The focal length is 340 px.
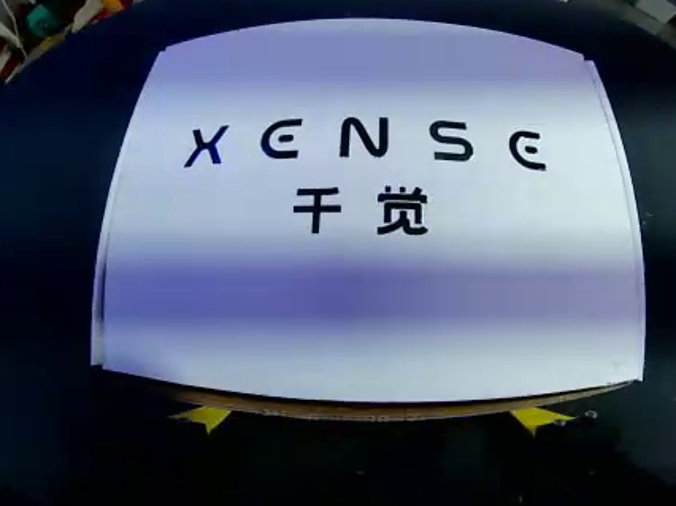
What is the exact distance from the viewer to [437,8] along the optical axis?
16.0cm

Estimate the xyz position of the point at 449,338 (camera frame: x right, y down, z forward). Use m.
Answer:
(0.028, 0.021, 0.079)

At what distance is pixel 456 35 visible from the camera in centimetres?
9.9

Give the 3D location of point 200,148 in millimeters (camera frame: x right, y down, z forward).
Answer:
(-44, -34, 97)

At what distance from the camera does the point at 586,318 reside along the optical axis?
0.07m

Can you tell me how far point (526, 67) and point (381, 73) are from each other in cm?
5.4

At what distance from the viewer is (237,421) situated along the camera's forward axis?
87 mm

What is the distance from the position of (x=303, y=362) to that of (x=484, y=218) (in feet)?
0.20

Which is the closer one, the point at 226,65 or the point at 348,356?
the point at 348,356

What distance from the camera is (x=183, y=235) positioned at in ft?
0.30

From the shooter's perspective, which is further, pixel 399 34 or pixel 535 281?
pixel 399 34

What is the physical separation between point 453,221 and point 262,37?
0.10 m

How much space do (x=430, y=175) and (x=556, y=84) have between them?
67mm

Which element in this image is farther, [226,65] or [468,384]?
[226,65]

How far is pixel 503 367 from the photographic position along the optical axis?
7.6 cm

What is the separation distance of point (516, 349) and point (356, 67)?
0.10 metres

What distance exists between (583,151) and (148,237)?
5.64 inches

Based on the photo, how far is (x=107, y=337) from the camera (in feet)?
0.30

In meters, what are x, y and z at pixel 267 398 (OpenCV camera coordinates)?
(-0.020, 0.039, 0.084)

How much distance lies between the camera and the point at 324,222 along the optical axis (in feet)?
0.29

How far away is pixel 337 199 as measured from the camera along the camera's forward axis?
0.09m
